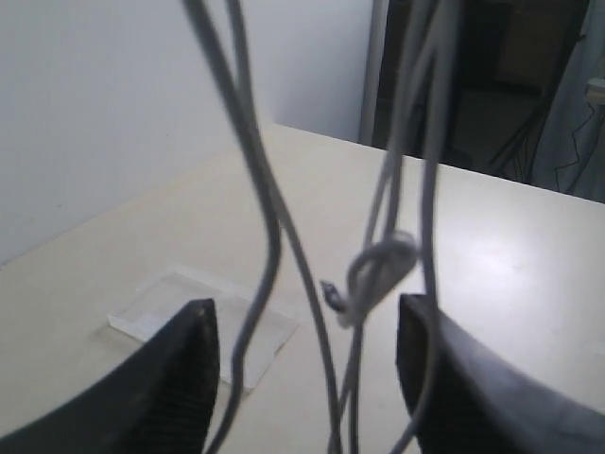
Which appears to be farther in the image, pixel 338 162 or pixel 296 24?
pixel 296 24

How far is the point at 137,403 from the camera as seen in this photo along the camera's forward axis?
2.84 inches

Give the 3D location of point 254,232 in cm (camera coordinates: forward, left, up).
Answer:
(68.9, 6.8, -3.9)

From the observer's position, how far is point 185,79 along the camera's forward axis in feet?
2.60

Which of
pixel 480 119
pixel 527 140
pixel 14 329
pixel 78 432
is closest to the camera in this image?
pixel 78 432

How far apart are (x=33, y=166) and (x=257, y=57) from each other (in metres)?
0.50

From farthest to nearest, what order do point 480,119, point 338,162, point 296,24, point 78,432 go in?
point 480,119 → point 296,24 → point 338,162 → point 78,432

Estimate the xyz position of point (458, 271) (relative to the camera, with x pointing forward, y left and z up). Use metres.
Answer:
(0.626, -0.211, -0.089)

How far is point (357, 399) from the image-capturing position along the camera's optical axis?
0.43 m

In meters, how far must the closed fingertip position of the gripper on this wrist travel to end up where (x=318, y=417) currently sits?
0.35

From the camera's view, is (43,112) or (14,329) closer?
(14,329)

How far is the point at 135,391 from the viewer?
0.249 feet

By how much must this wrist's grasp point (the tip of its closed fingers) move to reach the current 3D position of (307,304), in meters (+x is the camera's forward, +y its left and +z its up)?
(0.439, -0.007, -0.086)

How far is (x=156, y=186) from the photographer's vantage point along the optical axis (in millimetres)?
800

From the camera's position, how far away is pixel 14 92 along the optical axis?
553 mm

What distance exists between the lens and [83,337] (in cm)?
50.0

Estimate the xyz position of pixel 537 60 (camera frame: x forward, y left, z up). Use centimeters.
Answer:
(295.9, -149.0, 91.6)

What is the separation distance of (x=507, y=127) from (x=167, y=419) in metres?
3.47

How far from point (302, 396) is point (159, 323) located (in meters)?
0.18

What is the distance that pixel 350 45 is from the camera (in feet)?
4.35

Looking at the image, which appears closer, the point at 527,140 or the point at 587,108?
the point at 587,108

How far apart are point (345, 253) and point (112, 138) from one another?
382 millimetres

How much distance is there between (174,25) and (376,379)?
596 mm

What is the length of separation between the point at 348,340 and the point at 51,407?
293 millimetres

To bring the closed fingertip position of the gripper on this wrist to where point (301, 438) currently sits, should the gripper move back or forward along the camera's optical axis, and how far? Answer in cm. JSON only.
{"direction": "forward", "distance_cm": 29.0}

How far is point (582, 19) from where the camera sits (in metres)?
1.99

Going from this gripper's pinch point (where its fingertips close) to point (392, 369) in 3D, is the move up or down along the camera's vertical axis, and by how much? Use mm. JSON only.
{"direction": "down", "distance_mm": 136}
